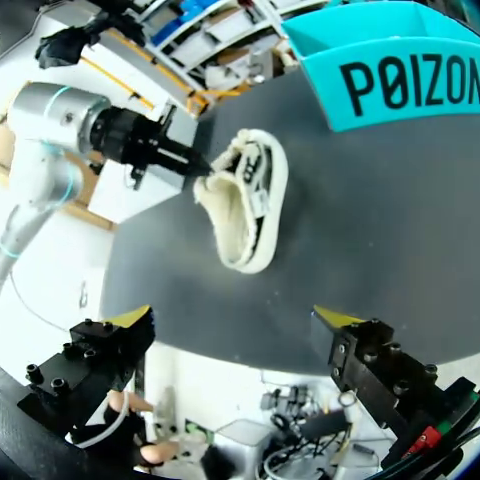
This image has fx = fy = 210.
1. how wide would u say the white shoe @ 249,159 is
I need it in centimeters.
Close to 13.6cm.
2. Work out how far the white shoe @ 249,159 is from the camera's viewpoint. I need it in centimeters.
Depth: 29.8cm.
